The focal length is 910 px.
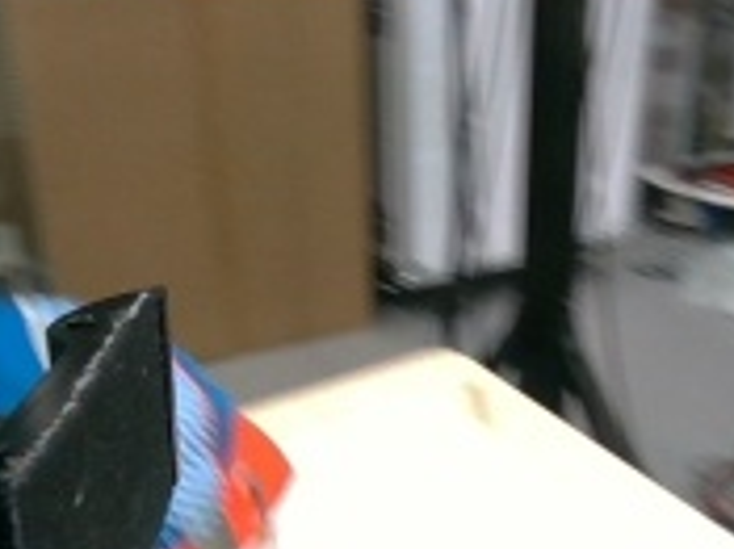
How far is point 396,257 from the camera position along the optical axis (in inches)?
90.21

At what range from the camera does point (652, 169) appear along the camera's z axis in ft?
9.799

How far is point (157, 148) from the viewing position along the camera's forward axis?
1.933 metres

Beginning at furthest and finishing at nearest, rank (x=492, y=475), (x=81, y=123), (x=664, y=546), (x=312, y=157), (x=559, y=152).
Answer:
1. (x=312, y=157)
2. (x=81, y=123)
3. (x=559, y=152)
4. (x=492, y=475)
5. (x=664, y=546)

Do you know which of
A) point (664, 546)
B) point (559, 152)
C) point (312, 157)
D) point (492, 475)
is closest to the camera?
point (664, 546)

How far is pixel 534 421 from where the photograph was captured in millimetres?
723

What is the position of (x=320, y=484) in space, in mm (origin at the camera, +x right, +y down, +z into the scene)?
(-32, 147, 631)

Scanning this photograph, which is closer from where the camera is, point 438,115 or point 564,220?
point 564,220

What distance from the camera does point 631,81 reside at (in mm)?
2452

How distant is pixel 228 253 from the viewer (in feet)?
6.811

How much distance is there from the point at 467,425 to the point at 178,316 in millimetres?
1456

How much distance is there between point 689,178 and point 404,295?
116.3 centimetres

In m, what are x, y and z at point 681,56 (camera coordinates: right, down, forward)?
(1.002, -0.693, 2.926)

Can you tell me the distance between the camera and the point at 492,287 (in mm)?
2408

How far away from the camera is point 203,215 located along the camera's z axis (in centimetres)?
201.9

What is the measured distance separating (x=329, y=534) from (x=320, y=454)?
91mm

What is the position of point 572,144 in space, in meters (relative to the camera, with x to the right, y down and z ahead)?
(0.335, -0.211, 1.495)

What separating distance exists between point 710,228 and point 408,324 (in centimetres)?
115.9

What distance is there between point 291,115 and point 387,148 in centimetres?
28.2

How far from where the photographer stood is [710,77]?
3.008 meters

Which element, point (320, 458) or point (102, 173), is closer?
point (320, 458)

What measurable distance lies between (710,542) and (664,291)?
204.0cm

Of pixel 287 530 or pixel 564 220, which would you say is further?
pixel 564 220
